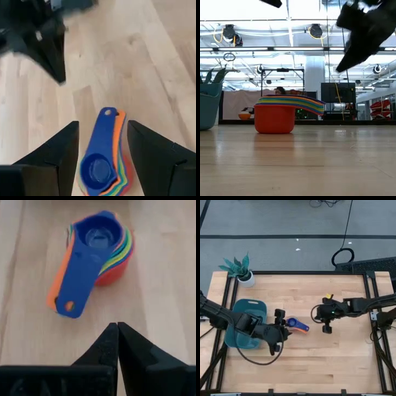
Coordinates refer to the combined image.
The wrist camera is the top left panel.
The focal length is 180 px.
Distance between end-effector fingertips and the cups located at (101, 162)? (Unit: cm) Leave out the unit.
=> 17.4
